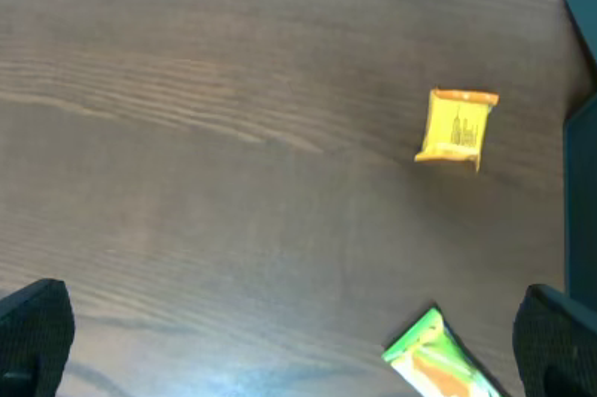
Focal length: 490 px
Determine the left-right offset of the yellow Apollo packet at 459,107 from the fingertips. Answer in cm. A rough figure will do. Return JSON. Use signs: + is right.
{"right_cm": 16}
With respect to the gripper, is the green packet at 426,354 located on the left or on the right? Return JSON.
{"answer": "right"}
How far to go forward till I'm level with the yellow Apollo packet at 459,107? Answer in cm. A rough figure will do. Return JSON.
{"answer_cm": 34}
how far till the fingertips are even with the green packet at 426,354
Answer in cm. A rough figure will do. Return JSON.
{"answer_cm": 19}
